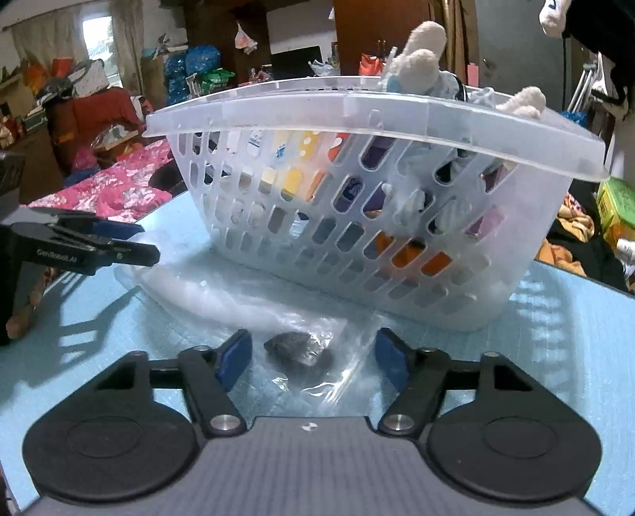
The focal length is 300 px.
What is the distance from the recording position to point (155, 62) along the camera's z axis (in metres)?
2.43

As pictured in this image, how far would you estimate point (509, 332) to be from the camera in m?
0.16

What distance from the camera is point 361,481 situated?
0.04 meters

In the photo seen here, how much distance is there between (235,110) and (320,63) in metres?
2.75

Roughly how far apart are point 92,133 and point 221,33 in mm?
1673

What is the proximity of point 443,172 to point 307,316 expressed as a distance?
12.0cm

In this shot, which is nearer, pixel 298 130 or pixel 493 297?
pixel 298 130

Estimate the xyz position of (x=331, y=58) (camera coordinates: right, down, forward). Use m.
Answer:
(0.173, -2.027, 2.371)

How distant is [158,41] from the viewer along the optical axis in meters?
2.37

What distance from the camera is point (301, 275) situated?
20.9 cm

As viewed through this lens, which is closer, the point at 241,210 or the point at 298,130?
the point at 298,130

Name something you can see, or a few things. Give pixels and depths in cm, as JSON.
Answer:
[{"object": "plush toy", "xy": [421, 60], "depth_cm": 11.0}]

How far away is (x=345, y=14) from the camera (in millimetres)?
1719

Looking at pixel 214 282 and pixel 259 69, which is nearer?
pixel 214 282

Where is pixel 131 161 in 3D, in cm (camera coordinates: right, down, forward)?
(-118.8, -68.5, 158.3)

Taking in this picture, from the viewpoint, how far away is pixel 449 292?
0.511 feet

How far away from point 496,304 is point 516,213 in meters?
0.06

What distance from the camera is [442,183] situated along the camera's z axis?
119 mm
